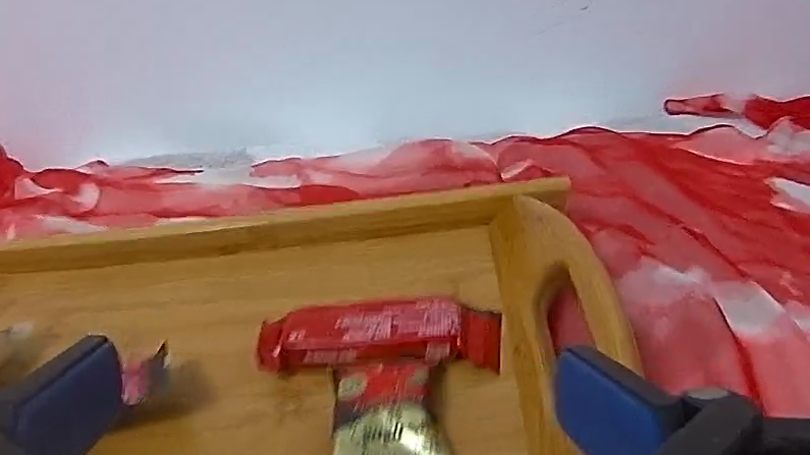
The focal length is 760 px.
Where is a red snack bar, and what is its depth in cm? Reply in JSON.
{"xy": [431, 331], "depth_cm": 27.7}
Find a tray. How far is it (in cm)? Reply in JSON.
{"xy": [238, 441], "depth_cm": 26.0}
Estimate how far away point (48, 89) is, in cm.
62.5
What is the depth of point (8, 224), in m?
0.488
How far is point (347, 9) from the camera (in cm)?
56.0
